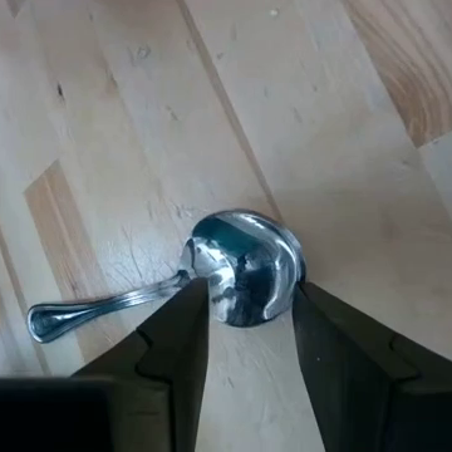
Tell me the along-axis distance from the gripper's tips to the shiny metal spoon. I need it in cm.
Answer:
2.1cm.
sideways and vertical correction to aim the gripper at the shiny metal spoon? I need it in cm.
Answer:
0.2cm left, then 0.4cm up.
